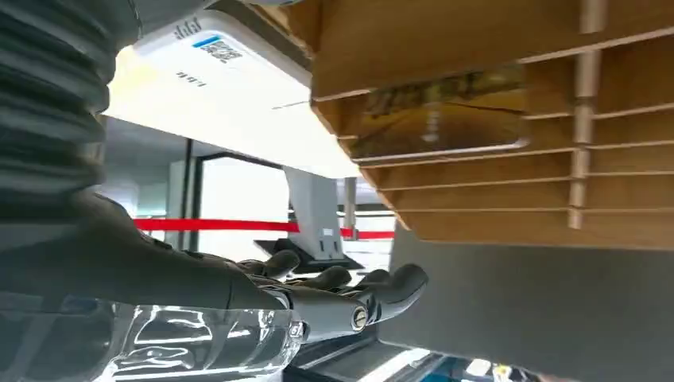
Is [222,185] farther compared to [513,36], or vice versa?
[222,185]

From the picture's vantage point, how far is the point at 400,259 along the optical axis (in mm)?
329

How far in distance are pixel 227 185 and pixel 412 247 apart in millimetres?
3487

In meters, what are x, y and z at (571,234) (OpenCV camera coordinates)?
(0.137, 0.024, 0.200)

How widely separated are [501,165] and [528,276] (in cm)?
13.0

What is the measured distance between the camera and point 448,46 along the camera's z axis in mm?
120

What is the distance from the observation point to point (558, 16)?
10.4 cm

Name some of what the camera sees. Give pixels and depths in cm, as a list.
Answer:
- box (493, 48): 11.3 cm

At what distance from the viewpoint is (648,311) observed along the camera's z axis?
22.2 cm

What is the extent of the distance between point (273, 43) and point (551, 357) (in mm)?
289

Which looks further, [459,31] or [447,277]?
[447,277]

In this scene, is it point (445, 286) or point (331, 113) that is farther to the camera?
point (445, 286)

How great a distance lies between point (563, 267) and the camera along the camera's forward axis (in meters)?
0.25

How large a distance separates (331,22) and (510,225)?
0.16 metres

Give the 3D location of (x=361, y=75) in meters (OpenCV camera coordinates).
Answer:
(0.010, -0.047, 0.138)

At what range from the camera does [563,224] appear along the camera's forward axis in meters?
0.20

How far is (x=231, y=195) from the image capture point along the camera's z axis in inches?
141.91

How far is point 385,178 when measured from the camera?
210 millimetres
